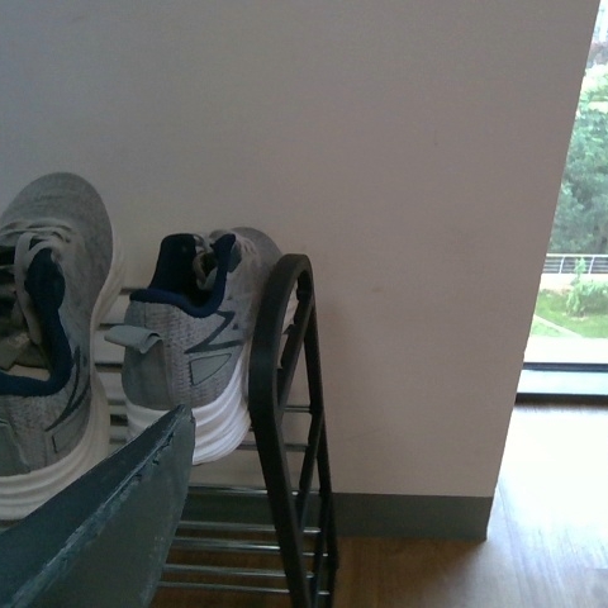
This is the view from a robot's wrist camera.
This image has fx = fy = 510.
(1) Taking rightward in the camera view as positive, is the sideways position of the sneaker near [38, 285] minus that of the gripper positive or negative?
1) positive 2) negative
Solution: 2
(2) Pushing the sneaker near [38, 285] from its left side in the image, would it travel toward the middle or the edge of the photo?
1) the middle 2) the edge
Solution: 1
